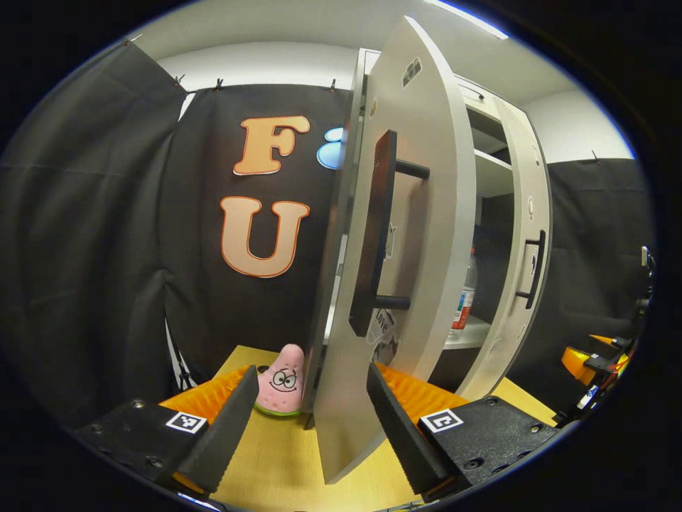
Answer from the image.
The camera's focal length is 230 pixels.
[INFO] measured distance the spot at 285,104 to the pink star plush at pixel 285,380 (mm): 1097
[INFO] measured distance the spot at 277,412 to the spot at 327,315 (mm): 348
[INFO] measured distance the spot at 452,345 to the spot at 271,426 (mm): 479
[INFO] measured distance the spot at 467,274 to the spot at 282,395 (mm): 515
